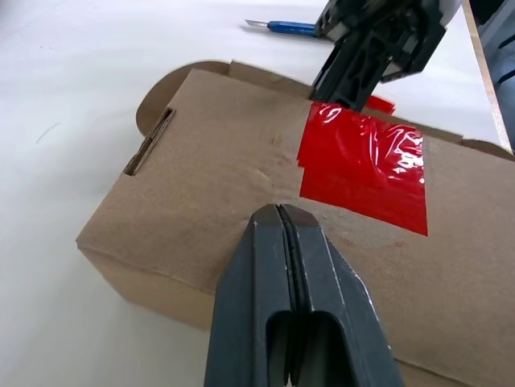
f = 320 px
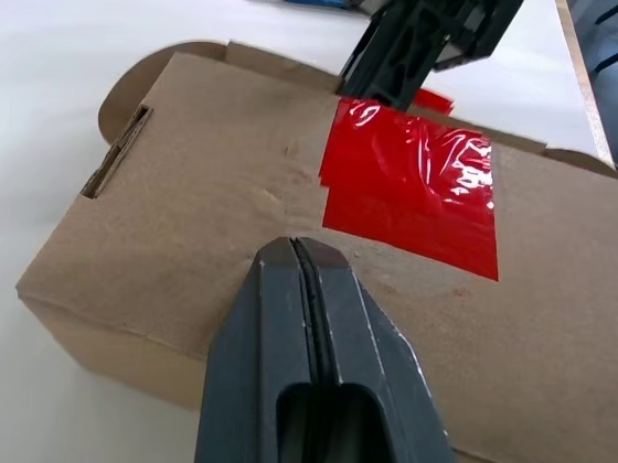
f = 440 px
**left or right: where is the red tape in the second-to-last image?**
Right.

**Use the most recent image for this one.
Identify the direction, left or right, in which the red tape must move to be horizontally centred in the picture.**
Left.

